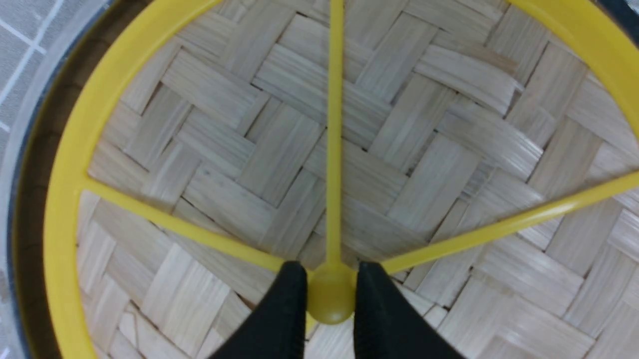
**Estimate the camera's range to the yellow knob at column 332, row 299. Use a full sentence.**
The depth of the yellow knob at column 332, row 299 is 11.4 centimetres.

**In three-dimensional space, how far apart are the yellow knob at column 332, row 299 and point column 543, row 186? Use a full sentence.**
The direct distance between the yellow knob at column 332, row 299 and point column 543, row 186 works out to 7.2 centimetres.

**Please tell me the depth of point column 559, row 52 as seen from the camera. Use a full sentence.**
From where the picture was taken, point column 559, row 52 is about 14.0 centimetres away.

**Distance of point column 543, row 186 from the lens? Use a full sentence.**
The depth of point column 543, row 186 is 13.5 centimetres.

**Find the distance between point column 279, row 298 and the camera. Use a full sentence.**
The camera sees point column 279, row 298 at a depth of 9.4 centimetres.

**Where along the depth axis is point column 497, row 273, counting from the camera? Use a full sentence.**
From the viewpoint of this photo, point column 497, row 273 is 13.4 centimetres away.

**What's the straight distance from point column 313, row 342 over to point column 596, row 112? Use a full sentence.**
The direct distance between point column 313, row 342 and point column 596, row 112 works out to 11.2 centimetres.

